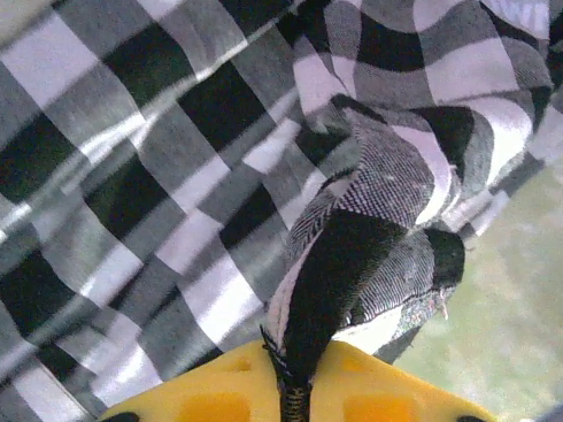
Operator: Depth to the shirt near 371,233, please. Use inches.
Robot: ~3.7 in
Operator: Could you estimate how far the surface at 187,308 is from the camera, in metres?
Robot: ~0.270 m
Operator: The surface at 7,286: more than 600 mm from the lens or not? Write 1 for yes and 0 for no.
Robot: 0
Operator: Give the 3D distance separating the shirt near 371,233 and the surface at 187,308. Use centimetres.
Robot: ~19.8 cm
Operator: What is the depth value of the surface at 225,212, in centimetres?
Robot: ~27.7 cm
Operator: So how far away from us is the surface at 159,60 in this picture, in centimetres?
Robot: ~23.6 cm
